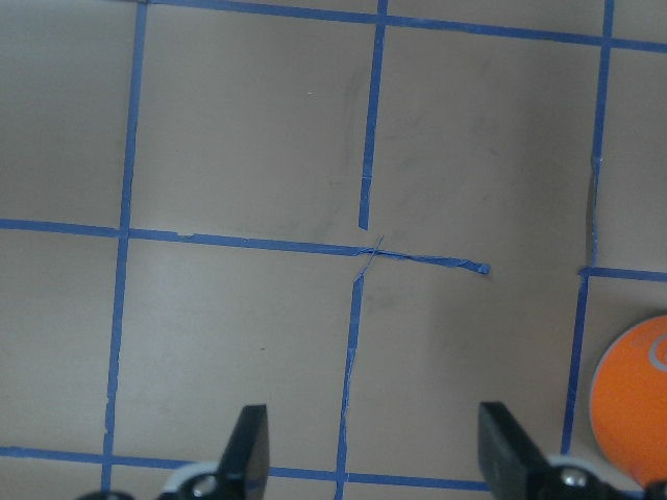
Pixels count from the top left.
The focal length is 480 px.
<question>Work out how far the surface at (106, 484) is from the camera's viewpoint.</question>
<answer>approx. 50.5 centimetres</answer>
<question>Distance between the surface at (106, 484) and the surface at (45, 86) please</question>
<answer>approx. 41.6 centimetres</answer>
<question>What's the depth to the surface at (475, 68)?</question>
<answer>approx. 49.7 centimetres</answer>
<question>Depth-wise, which is further back, the surface at (17, 276) or the surface at (561, 479)?</question>
<answer>the surface at (17, 276)</answer>
<question>What's the z-distance of the surface at (311, 170) from the camera?</question>
<answer>approx. 49.7 centimetres</answer>
<question>What's the range from the camera to the surface at (65, 138)?</question>
<answer>approx. 49.0 centimetres</answer>
<question>Please tell me the depth of the surface at (45, 86) as seen from the camera.</question>
<answer>approx. 48.8 centimetres</answer>
<question>Using depth, how far is the surface at (311, 170) from the surface at (475, 68)?</question>
<answer>approx. 19.9 centimetres</answer>
